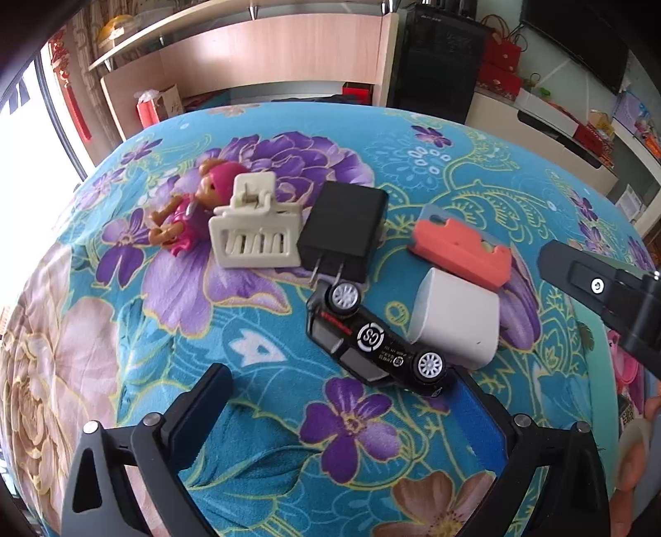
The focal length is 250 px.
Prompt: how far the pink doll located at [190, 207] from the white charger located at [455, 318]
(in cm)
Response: 16.3 centimetres

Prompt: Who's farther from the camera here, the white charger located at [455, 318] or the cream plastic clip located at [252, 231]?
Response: the cream plastic clip

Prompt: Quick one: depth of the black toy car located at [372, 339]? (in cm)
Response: 9.6 centimetres

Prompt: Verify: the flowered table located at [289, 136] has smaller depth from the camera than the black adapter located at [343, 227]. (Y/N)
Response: N

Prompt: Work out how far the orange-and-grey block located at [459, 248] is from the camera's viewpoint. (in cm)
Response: 13.6 centimetres

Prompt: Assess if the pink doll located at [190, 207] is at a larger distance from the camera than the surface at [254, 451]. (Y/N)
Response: Y

